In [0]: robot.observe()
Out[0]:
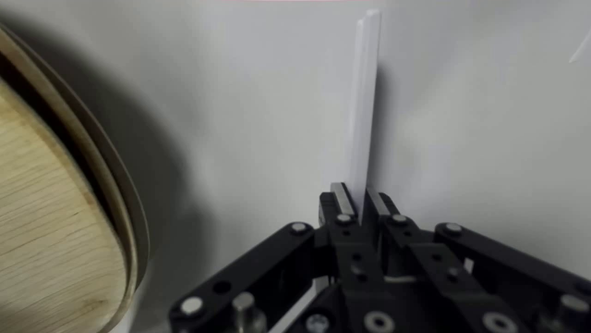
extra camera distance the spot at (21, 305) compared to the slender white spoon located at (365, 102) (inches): 2.5
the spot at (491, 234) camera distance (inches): 8.5
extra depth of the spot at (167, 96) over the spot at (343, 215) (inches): 1.9
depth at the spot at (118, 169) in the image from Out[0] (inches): 6.2
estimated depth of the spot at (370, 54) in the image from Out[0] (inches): 5.6
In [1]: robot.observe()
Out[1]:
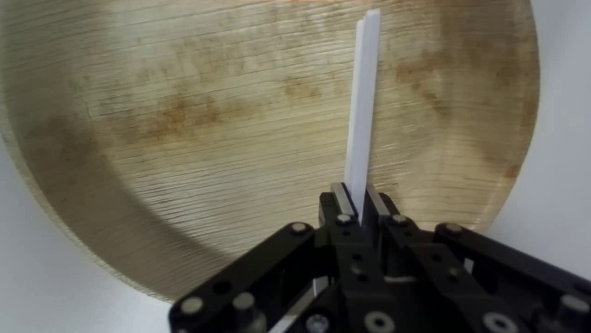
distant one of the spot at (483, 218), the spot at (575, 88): spot at (575, 88)
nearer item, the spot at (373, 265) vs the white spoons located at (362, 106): spot at (373, 265)
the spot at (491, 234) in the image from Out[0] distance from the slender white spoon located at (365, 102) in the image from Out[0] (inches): 5.6
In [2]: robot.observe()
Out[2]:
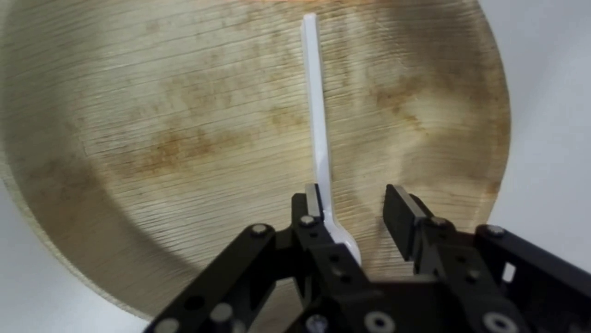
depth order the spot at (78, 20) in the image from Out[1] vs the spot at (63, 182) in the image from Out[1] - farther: spot at (63, 182) in the image from Out[1]
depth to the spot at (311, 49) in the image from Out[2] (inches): 6.0
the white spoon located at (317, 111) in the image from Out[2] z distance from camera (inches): 6.4
